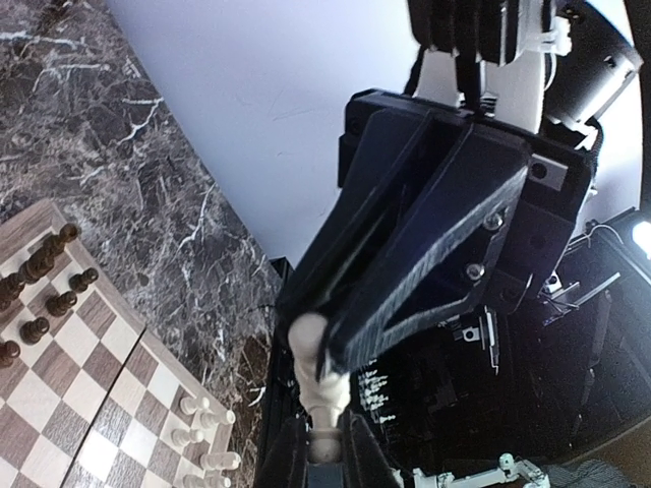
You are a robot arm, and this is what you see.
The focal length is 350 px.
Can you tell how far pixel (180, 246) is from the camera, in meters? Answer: Maybe 0.424 m.
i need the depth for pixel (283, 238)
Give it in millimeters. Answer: That's 732 mm.
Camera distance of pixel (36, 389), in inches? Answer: 6.3 in from the camera.
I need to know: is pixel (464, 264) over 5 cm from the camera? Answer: Yes.
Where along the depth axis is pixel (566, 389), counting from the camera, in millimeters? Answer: It's 3519 mm away.
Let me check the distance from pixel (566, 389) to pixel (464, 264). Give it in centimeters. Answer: Somewhere around 507.0 cm.
